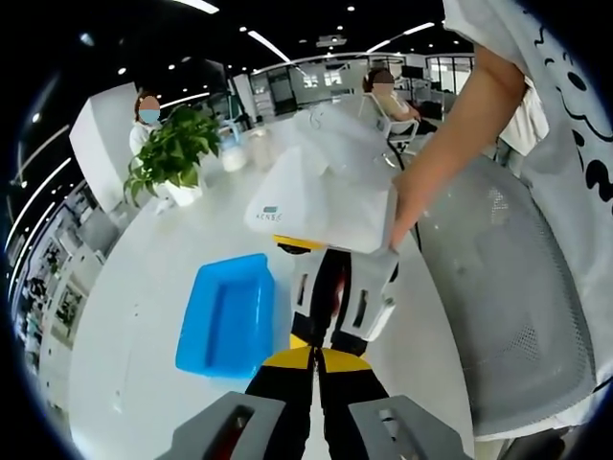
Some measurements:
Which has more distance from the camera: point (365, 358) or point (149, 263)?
point (149, 263)
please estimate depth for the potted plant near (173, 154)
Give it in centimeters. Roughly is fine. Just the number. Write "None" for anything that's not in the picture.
41
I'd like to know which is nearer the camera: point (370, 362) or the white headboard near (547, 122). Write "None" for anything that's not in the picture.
None
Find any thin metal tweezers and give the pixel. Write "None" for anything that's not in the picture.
None
